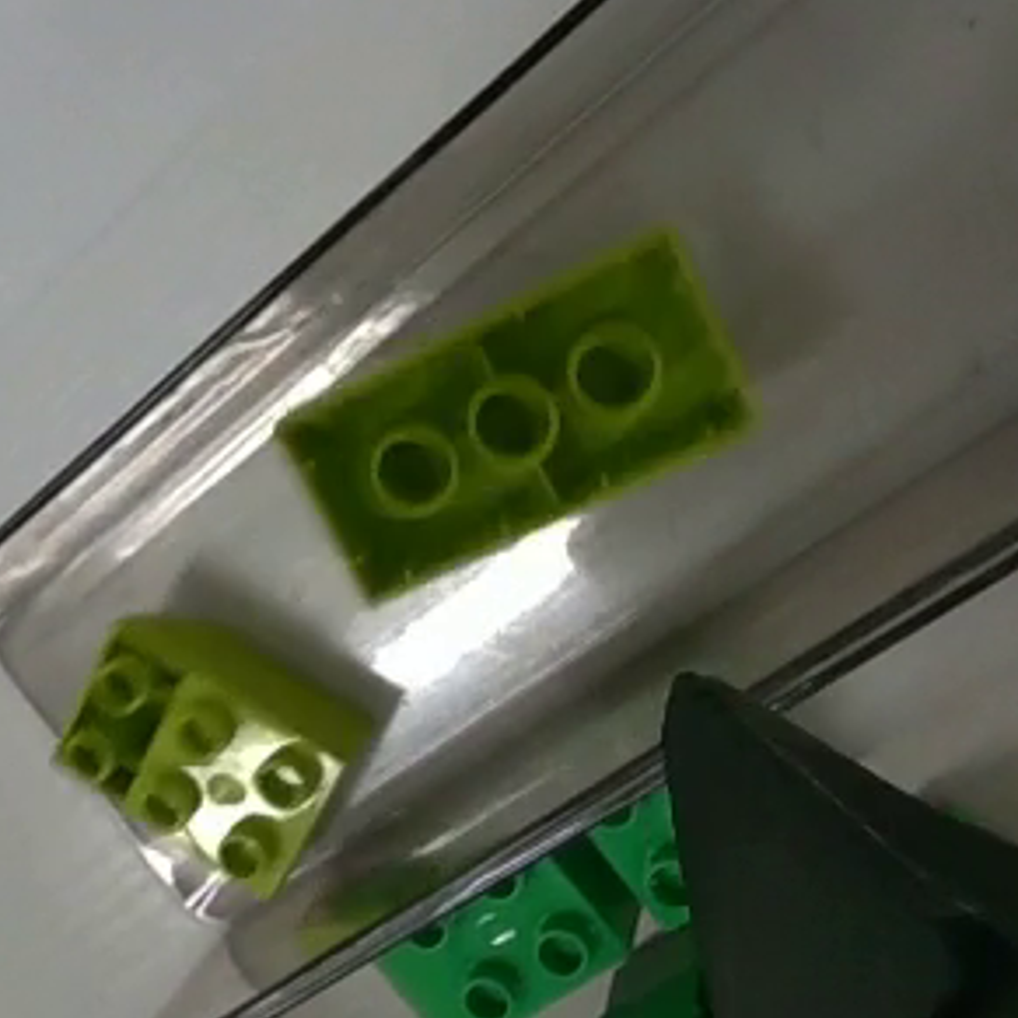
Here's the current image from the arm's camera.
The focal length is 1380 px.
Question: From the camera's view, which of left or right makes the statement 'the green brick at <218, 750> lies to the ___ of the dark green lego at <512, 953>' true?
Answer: left

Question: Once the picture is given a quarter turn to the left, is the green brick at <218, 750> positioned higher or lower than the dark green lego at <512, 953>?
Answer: lower

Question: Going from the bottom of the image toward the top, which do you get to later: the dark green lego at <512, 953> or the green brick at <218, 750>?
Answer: the green brick

